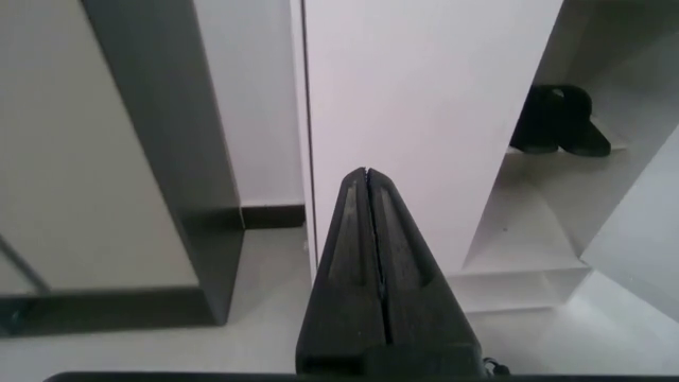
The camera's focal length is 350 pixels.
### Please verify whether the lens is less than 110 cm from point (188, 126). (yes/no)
Yes.

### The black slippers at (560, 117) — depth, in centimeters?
51.9 cm.

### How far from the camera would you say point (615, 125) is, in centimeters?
51.9 cm.

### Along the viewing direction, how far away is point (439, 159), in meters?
0.419 m.

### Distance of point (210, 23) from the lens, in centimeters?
54.9 cm.

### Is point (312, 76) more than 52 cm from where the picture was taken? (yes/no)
No.

